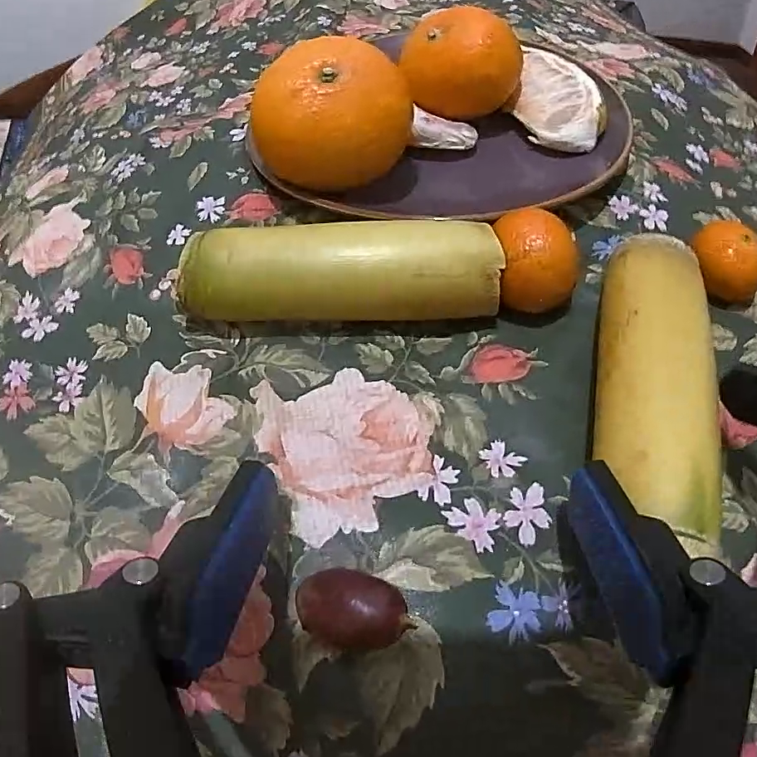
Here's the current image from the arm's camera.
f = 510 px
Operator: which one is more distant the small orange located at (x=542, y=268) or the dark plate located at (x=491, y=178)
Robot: the dark plate
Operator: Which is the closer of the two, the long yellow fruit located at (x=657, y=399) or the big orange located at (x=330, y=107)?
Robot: the long yellow fruit
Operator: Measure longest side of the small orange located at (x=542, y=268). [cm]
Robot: about 3.6 centimeters
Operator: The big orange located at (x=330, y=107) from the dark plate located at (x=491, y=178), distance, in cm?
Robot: about 8.3 centimeters
